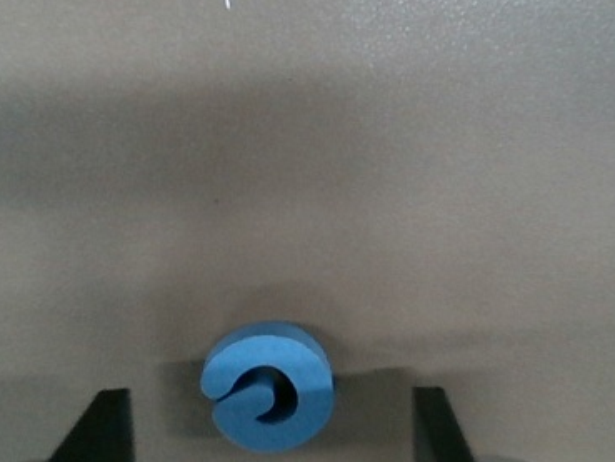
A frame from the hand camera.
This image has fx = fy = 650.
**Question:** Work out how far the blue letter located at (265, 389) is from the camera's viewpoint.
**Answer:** Roughly 0.156 m.

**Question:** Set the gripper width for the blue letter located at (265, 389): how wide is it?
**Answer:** Maybe 0.031 m.

